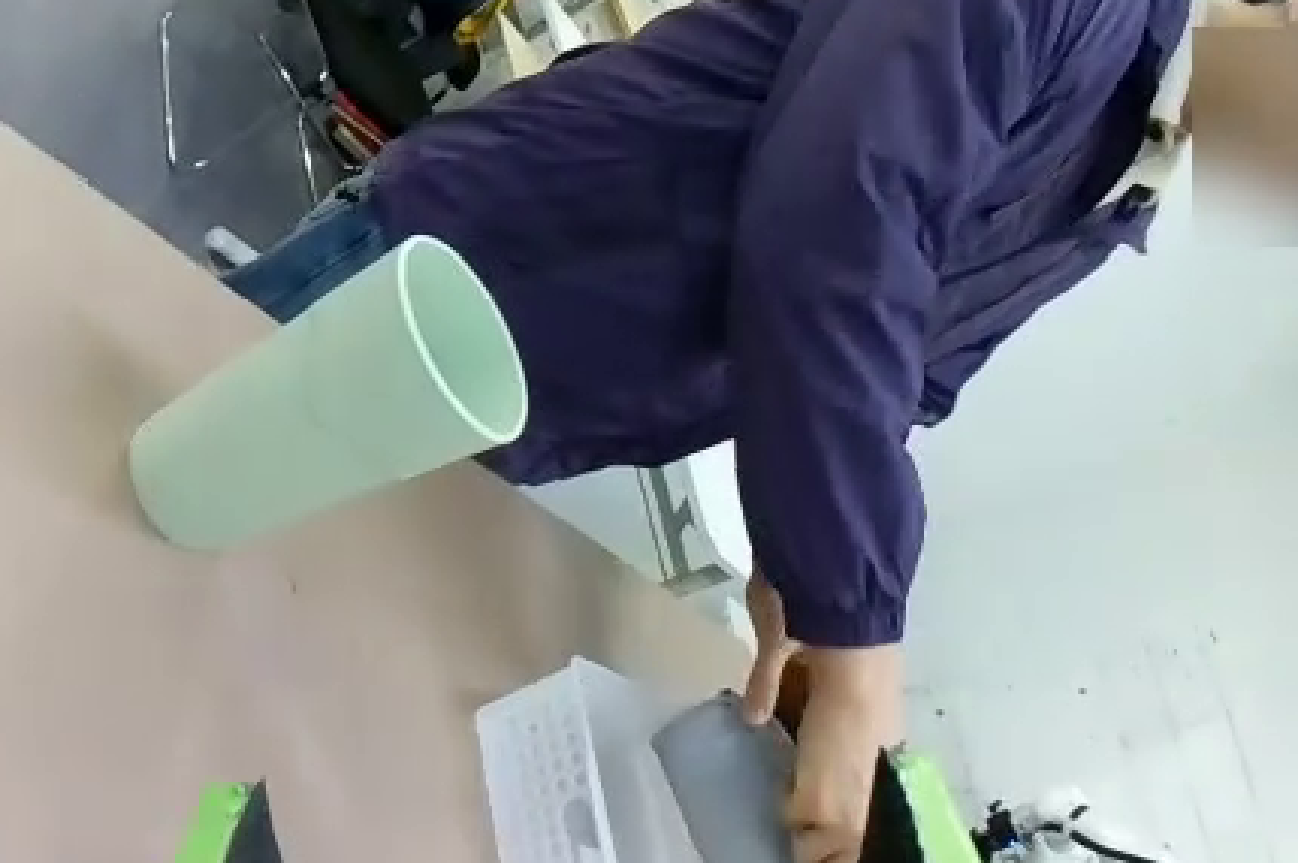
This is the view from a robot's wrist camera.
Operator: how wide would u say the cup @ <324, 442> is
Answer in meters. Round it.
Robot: 0.08
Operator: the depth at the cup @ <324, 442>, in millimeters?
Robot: 416
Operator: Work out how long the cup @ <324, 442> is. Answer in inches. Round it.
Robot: 7
